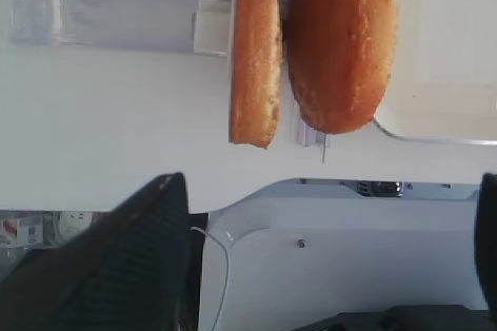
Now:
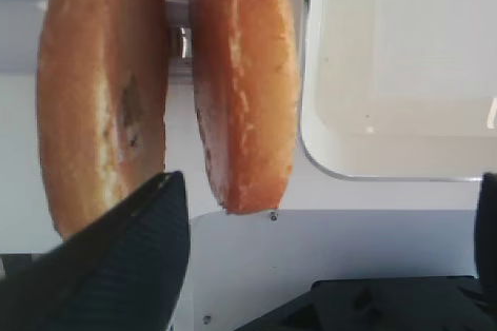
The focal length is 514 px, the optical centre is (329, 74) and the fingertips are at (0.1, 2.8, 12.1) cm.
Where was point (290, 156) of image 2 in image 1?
[390, 66]
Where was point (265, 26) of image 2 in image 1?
out of view
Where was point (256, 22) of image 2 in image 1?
out of view
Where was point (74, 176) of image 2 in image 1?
[256, 65]
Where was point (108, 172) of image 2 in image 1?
[276, 66]
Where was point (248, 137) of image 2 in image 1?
[366, 46]
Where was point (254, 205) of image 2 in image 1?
[360, 108]
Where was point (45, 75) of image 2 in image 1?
out of view
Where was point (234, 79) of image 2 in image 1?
[359, 6]
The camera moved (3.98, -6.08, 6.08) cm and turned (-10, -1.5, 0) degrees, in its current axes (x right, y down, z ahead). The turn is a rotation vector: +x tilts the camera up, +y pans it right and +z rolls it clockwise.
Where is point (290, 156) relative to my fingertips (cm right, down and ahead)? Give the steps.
In image 1: (390, 66)
Lens distortion: small
Corrected for the turn = (390, 66) rotated by (10, 1.5, 0) degrees = (405, -25)
Disparity in y = -25 - 156 = -181 px
Pixels from centre = -25 - 74 = -99 px
Depth = (focal length * move down - pixels from centre * move ahead) / disparity = (514 * (-6.08) - (-99) * 6.08) / (-181) = (-3125.12 - (-601.92)) / (-181) = -2523.2 / (-181) = 13.9 cm
Right of the camera = (x - centre x) * depth / focal length = (290 - 329) * 13.9 / 514 = -1.1 cm
Down from the camera = (y - centre y) * depth / focal length = (156 - 74) * 13.9 / 514 = 2.2 cm
Offset = (right, down, depth) - fingertips = (-1.1, 2.2, 13.9) - (0.1, 2.8, 12.1) = (-1.2, -0.6, 1.8) cm
Between the fingers? no
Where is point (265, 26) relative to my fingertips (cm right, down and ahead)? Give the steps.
In image 1: out of view, so can't triangulate
Estimated depth: about 12.9 cm
Right of the camera = (x - centre x) * depth / focal length = (265 - 329) * 12.9 / 514 = -1.6 cm
Down from the camera = (y - centre y) * depth / focal length = (26 - 74) * 12.9 / 514 = -1.2 cm
Offset = (right, down, depth) - fingertips = (-1.6, -1.2, 12.9) - (0.1, 2.8, 12.1) = (-1.7, -4.0, 0.8) cm
Between the fingers? no
